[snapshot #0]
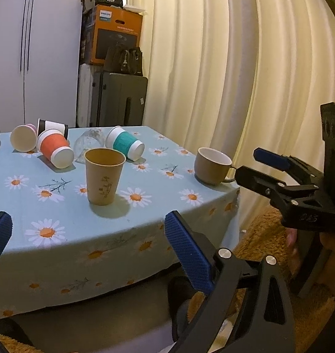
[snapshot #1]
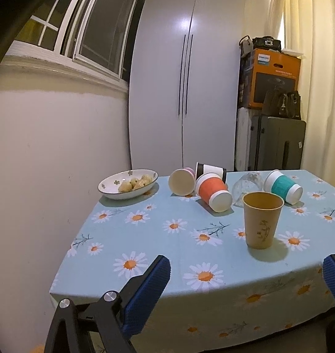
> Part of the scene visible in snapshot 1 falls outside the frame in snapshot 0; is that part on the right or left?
left
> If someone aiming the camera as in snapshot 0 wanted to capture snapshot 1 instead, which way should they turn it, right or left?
left
